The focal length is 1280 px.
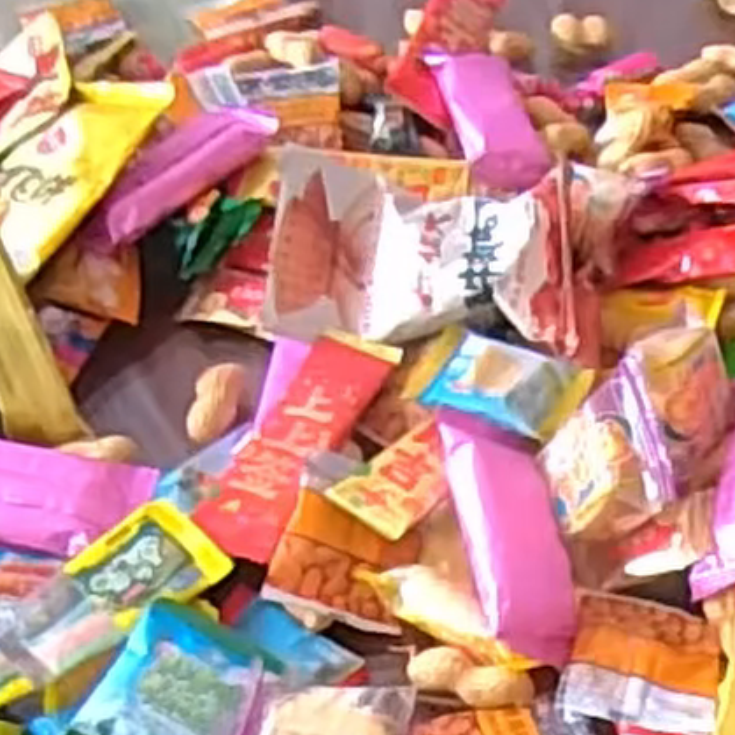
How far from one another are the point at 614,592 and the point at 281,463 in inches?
5.03

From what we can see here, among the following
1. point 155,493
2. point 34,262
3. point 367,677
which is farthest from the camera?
point 34,262

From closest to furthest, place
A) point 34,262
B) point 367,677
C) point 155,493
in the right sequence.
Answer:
point 367,677 → point 155,493 → point 34,262

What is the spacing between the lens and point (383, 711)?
395 mm

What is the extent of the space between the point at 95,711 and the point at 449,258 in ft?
0.69

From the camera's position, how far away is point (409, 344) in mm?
504

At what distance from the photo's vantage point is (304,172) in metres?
0.51

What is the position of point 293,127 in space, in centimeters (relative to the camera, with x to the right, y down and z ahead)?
(-3.2, -10.7, 59.7)

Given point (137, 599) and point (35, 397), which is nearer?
point (137, 599)

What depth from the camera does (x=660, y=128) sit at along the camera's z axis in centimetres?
56.4

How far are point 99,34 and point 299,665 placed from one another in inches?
14.39

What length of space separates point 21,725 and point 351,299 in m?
0.20

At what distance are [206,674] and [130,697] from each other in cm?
2.4

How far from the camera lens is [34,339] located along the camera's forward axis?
50.2 cm

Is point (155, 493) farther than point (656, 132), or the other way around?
point (656, 132)

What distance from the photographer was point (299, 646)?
1.410 ft

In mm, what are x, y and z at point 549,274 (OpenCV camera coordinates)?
(69, -35, 487)

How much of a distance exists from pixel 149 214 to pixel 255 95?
0.331 feet

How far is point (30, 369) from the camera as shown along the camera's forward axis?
0.50m

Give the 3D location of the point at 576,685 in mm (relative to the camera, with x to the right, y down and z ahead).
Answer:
(68, 103, 405)

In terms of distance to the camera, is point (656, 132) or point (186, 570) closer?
point (186, 570)

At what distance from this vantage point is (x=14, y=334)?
499 millimetres

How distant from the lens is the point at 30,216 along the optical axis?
1.780 ft
